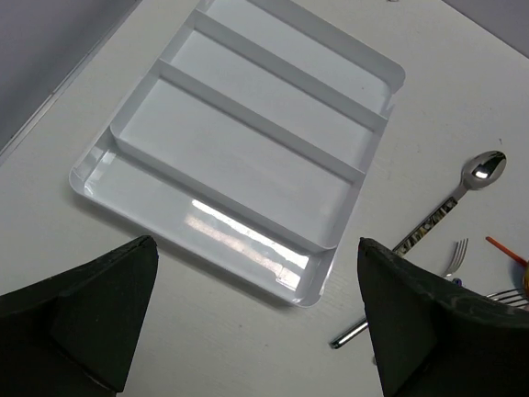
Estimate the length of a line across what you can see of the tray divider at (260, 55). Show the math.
Actual size ≈ 25.6 cm
Edge pixels: (195, 18), (378, 124)
Size in the image = sqrt((378 - 195)^2 + (124 - 18)^2) = 211 px
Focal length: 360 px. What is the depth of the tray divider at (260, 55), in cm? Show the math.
Depth = focal length * actual size / size in the image = 360 * 25.6 / 211 = 43.7 cm
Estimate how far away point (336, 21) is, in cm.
49.4
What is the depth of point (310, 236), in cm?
41.1
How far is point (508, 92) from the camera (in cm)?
53.6
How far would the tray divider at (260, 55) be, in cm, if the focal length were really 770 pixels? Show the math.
Depth = focal length * actual size / size in the image = 770 * 25.6 / 211 = 93.4 cm
